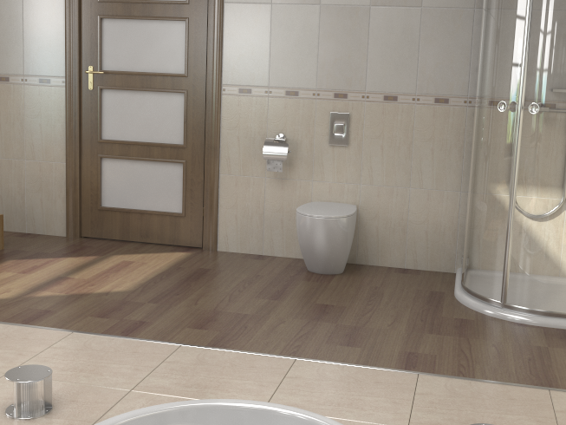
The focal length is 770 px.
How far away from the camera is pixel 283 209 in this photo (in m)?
4.85

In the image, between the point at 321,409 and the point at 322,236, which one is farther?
the point at 322,236

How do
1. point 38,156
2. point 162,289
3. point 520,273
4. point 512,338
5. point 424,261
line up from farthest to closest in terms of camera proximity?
1. point 38,156
2. point 424,261
3. point 162,289
4. point 520,273
5. point 512,338

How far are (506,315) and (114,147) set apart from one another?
2730 millimetres

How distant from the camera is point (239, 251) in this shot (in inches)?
196

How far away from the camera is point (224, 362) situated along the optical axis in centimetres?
310

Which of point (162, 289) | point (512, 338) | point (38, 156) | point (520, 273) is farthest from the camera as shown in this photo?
point (38, 156)

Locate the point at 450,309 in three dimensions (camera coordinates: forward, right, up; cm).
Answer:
(393, 86, -50)

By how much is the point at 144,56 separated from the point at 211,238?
1.24m

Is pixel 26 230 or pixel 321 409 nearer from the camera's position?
pixel 321 409

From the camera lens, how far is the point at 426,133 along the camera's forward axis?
4.56m

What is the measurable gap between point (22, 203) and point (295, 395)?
3.16m

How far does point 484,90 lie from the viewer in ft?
12.7

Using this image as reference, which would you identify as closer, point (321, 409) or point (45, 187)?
point (321, 409)

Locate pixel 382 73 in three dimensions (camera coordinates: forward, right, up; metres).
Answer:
(4.57, 0.60, 0.83)

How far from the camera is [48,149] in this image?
5179 mm

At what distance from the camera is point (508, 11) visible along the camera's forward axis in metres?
3.66

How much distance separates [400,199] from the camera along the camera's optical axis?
4.66m

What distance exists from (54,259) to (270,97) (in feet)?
5.35

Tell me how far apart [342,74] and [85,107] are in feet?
5.67

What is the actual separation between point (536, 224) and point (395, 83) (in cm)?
133

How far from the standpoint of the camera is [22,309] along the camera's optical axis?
3691 millimetres

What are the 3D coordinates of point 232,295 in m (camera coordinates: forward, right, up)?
(4.03, -0.26, -0.43)
